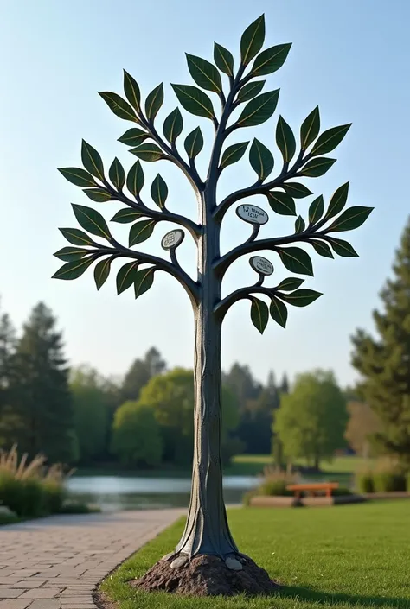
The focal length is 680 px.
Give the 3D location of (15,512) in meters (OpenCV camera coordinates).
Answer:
(-3.74, 4.11, 13.47)

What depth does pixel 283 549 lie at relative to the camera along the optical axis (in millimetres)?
8086

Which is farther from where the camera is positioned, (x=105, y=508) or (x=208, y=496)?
(x=105, y=508)

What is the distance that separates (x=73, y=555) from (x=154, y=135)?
15.5ft

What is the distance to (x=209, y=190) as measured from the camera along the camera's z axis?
6.49 meters

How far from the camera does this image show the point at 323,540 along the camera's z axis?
922 centimetres

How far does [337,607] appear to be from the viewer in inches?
183

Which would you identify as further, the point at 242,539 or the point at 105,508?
the point at 105,508

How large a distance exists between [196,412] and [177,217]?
186cm

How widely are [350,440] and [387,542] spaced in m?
44.9

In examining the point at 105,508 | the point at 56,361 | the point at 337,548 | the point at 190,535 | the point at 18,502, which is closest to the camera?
the point at 190,535

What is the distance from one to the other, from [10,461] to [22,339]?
31.6 metres

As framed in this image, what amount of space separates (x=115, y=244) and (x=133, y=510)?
13529mm

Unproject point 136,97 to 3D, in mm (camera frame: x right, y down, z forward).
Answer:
(-660, -1992, 6559)

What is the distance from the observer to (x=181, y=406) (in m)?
58.3

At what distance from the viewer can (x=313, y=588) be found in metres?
5.52

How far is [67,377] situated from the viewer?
4531 cm

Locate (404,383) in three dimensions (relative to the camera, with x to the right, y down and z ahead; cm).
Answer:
(870, 344, 2983)

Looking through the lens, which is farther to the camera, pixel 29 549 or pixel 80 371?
pixel 80 371

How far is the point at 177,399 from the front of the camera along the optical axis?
5875 centimetres

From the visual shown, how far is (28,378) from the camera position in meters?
43.7

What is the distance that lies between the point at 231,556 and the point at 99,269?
2.89 metres

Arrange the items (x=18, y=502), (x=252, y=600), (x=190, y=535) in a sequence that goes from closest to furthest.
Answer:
(x=252, y=600), (x=190, y=535), (x=18, y=502)
